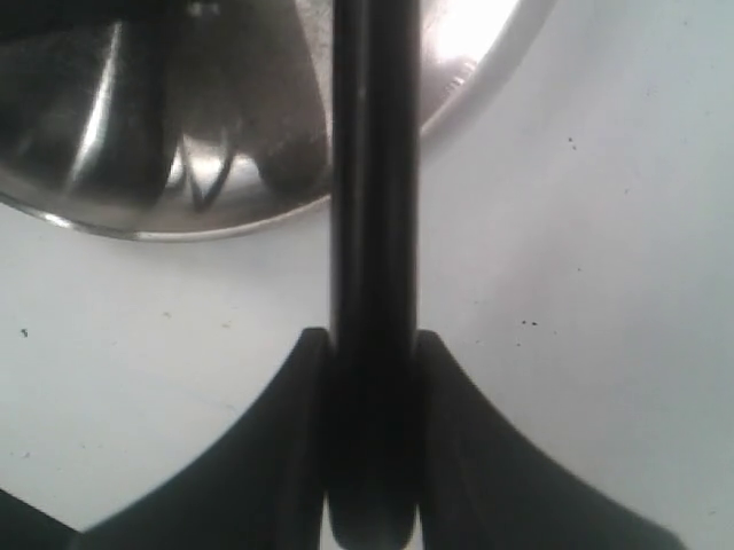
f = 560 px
[request] For the log: distance between the point at x=645, y=230 and the point at x=598, y=424? [cm] Return JSON.
[reply] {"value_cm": 7.2}
[request] Give me the depth of the point at x=530, y=505. [cm] Return JSON.
[reply] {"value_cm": 6.4}
[request] Can you estimate how far the point at x=672, y=340 is from the point at x=624, y=406? [cm] Return JSON.
[reply] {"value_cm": 2.9}
